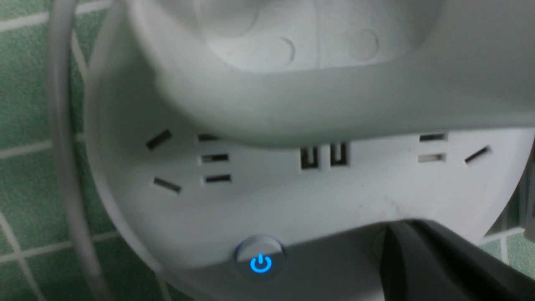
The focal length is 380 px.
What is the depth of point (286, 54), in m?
0.099
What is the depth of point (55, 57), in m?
0.118
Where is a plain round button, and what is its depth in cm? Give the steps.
Pixel: (261, 258)
Edges: (235, 258), (285, 258)
Apparent size = 285 - 235 = 50 px
Actual size ≈ 1.5 cm
Distance = focal length * actual size / apparent size = 380 * 1.5 / 50 = 11.4 cm
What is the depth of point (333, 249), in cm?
11.9
